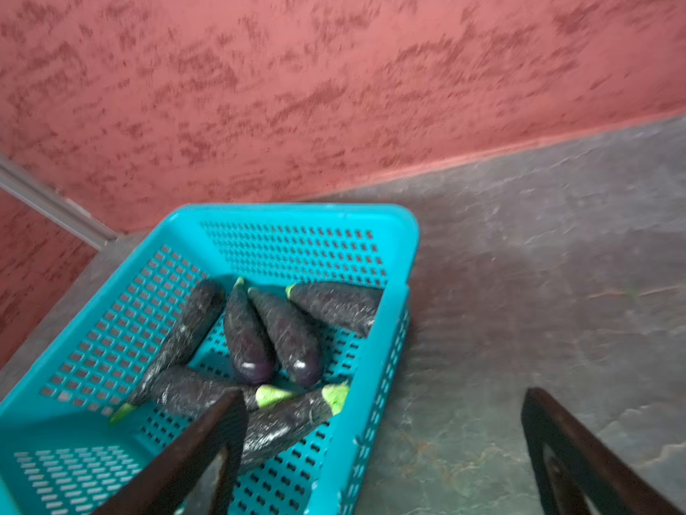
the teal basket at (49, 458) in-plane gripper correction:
283 mm to the left; 188 mm down
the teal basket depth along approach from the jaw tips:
90 mm
